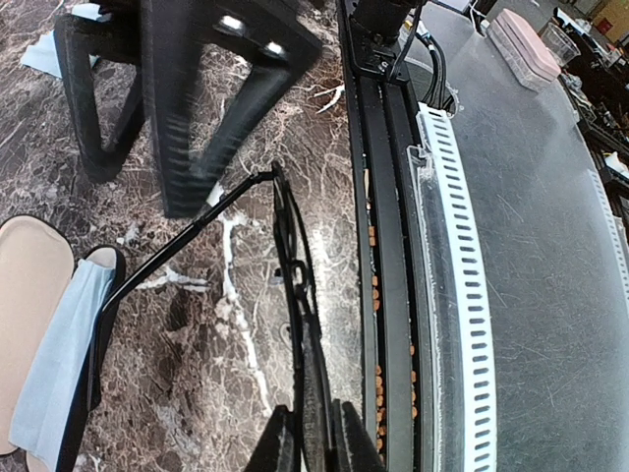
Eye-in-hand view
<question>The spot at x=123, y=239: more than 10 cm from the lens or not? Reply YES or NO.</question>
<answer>YES</answer>
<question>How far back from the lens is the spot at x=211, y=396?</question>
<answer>approx. 19.2 cm</answer>
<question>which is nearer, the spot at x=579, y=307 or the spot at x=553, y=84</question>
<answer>the spot at x=579, y=307</answer>
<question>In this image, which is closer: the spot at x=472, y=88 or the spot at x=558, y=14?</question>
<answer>the spot at x=472, y=88</answer>
